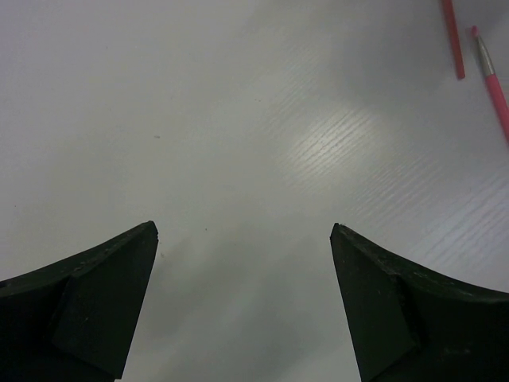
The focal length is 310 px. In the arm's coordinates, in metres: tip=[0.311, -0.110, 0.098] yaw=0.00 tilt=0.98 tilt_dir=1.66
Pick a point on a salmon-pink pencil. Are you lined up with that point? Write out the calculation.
Salmon-pink pencil: at (488, 71)
Going straight down, the gripper lands at: (263, 227)
Offset right in the picture ≈ 0.168 m
Offset up in the picture ≈ 0.113 m
Picture right, in the arm's axes = (cos(yaw), sin(yaw)) = (cos(0.00), sin(0.00)) = (1.000, 0.000)
Picture up, in the arm's axes = (-sin(yaw), cos(yaw)) = (0.000, 1.000)
Move = offset right * picture right + offset up * picture up = 0.168 * (1.000, 0.000) + 0.113 * (0.000, 1.000) = (0.168, 0.113) m
Target = tip + move = (0.311, -0.110) + (0.168, 0.113) = (0.479, 0.003) m
Length of the move = sqrt(0.168^2 + 0.113^2) = 0.202 m
Lined up (within 0.02 m)? 0.202 >= 0.02, so no
